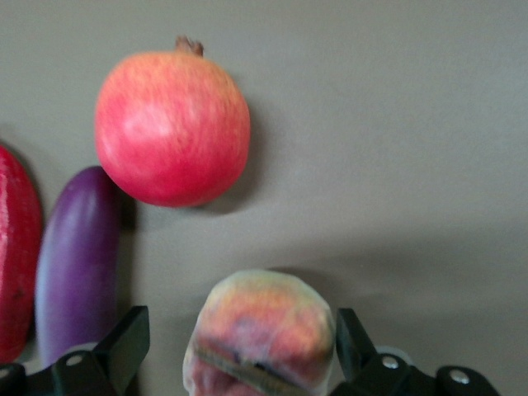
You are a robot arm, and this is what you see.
object length the eggplant seen at (76, 293) = 9.5cm.
